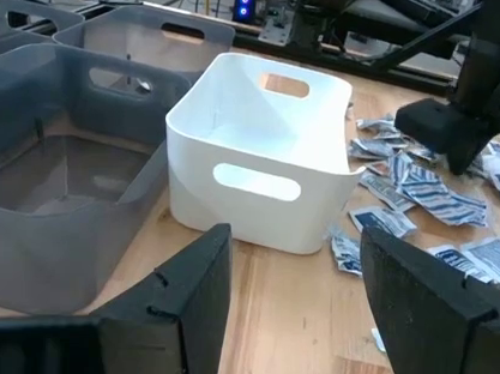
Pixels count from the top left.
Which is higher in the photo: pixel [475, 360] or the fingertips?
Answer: the fingertips
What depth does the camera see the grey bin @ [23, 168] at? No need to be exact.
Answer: about 34 centimetres
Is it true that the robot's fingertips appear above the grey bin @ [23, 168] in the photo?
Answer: no
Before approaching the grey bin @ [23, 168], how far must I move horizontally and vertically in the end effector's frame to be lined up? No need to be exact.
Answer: left: 23 centimetres, down: 6 centimetres
